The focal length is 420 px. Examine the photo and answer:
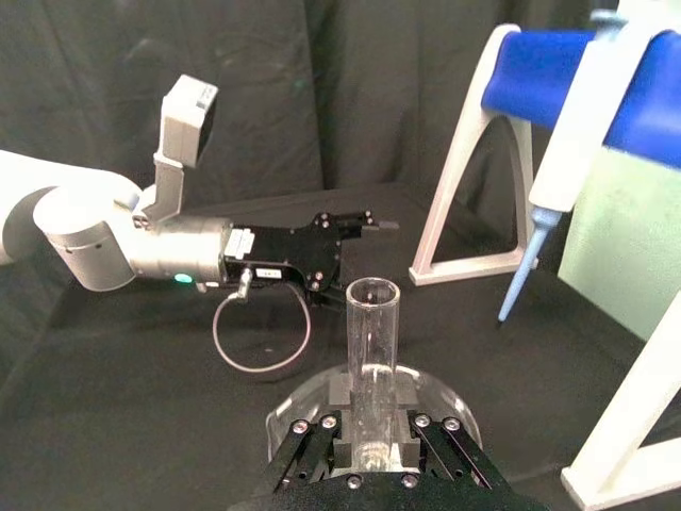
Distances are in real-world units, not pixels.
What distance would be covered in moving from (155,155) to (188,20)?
46.2 cm

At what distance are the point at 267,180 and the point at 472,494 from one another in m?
0.712

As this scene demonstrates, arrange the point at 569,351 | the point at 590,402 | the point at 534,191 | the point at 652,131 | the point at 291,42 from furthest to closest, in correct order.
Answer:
the point at 291,42, the point at 569,351, the point at 590,402, the point at 534,191, the point at 652,131

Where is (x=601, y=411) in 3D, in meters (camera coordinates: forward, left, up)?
(0.346, -0.218, -0.129)

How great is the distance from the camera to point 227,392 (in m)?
0.368

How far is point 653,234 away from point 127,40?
0.889 meters

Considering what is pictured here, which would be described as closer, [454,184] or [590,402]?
[590,402]

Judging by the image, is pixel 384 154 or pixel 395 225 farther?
pixel 384 154

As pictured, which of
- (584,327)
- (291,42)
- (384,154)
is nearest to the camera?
(584,327)

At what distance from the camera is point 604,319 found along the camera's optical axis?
445 millimetres

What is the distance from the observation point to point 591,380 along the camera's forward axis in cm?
37.4

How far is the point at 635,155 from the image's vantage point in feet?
0.836

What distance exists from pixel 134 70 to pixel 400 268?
508 millimetres

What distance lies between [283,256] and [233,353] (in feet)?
0.410

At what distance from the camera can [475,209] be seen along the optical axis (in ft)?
2.803

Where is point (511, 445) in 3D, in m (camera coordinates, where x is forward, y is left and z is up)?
(0.324, -0.133, -0.147)

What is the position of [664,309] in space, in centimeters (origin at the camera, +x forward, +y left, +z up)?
(69.7, -54.6, -8.9)

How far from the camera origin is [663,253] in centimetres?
68.1

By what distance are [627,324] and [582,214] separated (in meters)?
0.224

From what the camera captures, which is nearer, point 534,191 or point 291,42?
point 534,191

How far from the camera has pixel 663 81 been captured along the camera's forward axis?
241mm

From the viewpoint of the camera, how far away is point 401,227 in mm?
647

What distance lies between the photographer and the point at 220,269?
34.8 cm
